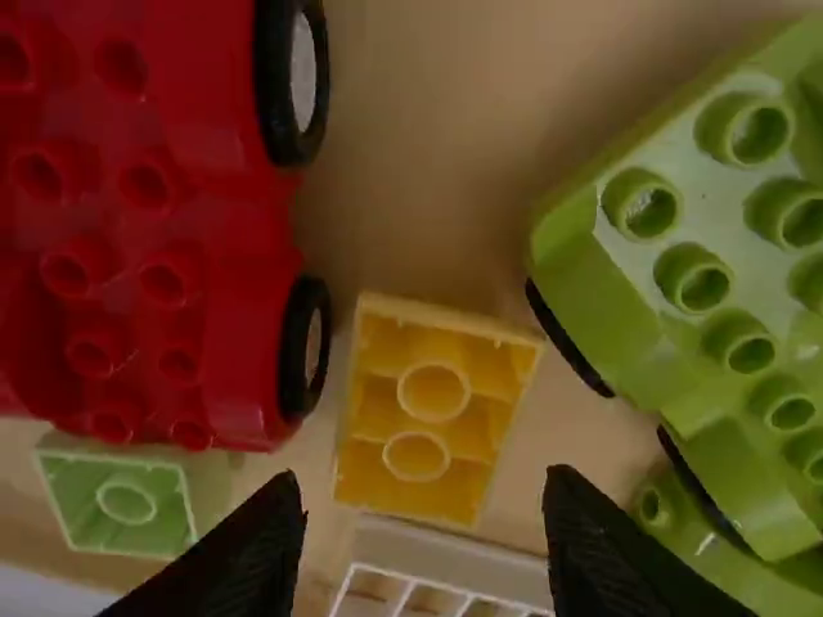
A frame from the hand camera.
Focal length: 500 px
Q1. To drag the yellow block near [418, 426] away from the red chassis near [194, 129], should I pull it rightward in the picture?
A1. yes

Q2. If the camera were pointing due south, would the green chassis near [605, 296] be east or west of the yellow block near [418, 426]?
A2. west

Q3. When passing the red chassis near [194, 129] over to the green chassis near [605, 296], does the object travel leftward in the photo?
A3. no

